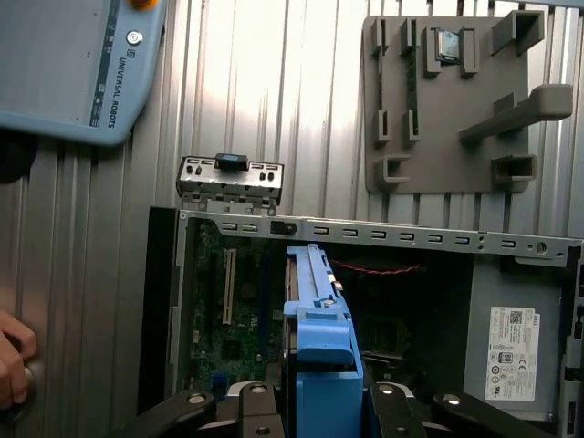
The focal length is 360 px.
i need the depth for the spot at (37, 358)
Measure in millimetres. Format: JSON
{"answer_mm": 435}

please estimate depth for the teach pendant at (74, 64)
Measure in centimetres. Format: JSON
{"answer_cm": 40.1}

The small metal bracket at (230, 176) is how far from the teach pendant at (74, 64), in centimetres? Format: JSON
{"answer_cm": 25.3}

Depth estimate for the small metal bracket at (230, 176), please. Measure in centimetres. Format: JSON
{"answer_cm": 31.0}

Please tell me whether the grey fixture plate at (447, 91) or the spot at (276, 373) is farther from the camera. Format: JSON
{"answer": "grey fixture plate at (447, 91)"}

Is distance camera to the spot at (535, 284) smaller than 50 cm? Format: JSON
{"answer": true}

